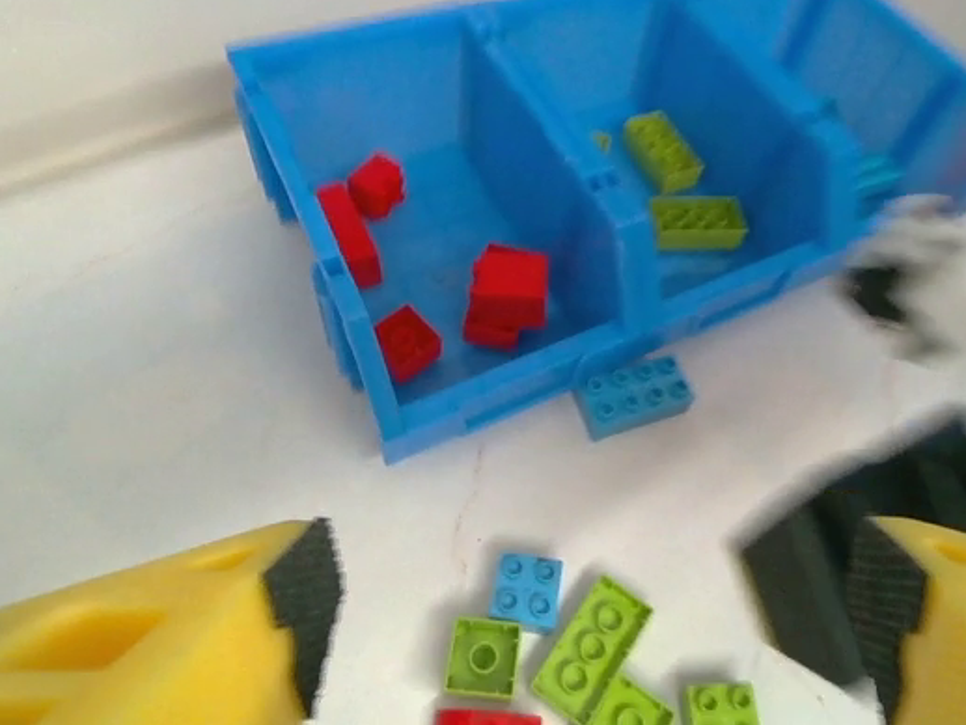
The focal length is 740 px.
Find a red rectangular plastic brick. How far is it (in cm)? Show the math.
Location: (347, 224)
Opposite edges: (330, 186), (374, 285)
Span in pixels = sqrt((374 - 330)^2 + (285 - 186)^2) = 108 px
Real span: about 6.9 cm
Depth = focal length * real span / span in pixels = 740 * 6.9 / 108 = 47.3 cm
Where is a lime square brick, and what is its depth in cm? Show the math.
Location: (485, 647)
Opposite edges: (450, 654), (517, 662)
Span in pixels = sqrt((517 - 450)^2 + (662 - 654)^2) = 67 px
Real span: about 3.1 cm
Depth = focal length * real span / span in pixels = 740 * 3.1 / 67 = 34.2 cm
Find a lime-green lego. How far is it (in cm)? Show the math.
Location: (584, 662)
Opposite edges: (562, 634), (619, 667)
Span in pixels = sqrt((619 - 562)^2 + (667 - 634)^2) = 66 px
Real span: about 3.1 cm
Depth = focal length * real span / span in pixels = 740 * 3.1 / 66 = 34.8 cm
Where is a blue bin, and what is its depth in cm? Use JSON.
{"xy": [754, 53], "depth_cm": 48.4}
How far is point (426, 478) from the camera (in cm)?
39.8
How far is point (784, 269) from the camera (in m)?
0.45
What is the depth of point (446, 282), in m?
0.47
